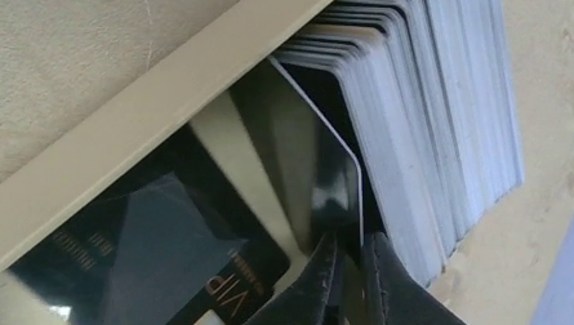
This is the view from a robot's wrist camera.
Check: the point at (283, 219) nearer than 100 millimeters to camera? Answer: no
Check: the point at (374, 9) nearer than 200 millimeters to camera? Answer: yes
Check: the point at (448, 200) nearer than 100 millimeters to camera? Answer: no
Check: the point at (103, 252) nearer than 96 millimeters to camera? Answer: no
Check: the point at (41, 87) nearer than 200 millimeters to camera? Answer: yes
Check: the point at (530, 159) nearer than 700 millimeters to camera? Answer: yes
